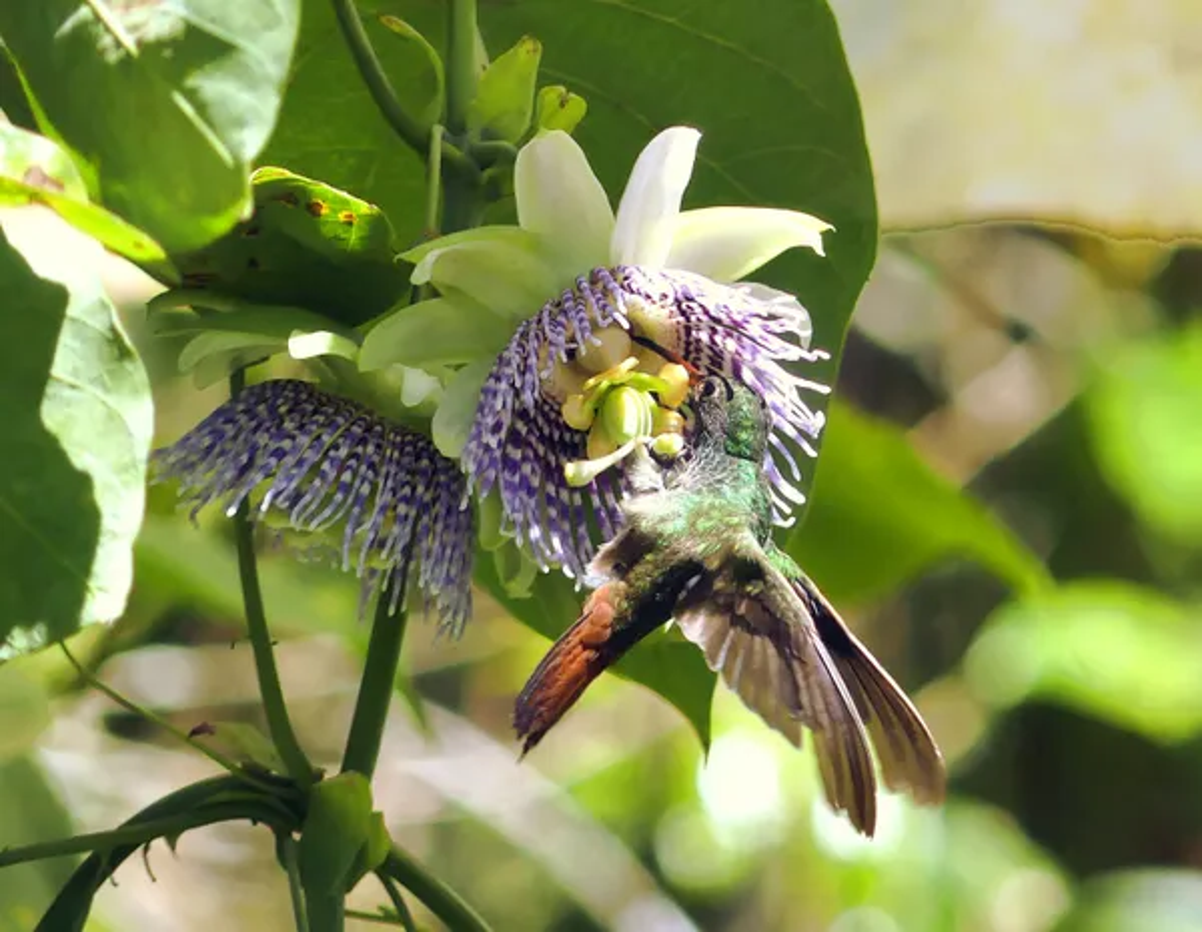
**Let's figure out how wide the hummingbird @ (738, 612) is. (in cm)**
roughly 6.2 centimeters

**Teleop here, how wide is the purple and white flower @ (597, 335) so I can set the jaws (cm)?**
roughly 8.8 centimeters

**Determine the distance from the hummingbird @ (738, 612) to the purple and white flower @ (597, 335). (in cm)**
roughly 6.3 centimeters

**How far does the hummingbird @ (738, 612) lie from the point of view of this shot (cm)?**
roughly 50.1 centimeters

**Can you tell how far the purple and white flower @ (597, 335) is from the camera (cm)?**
roughly 51.9 centimeters

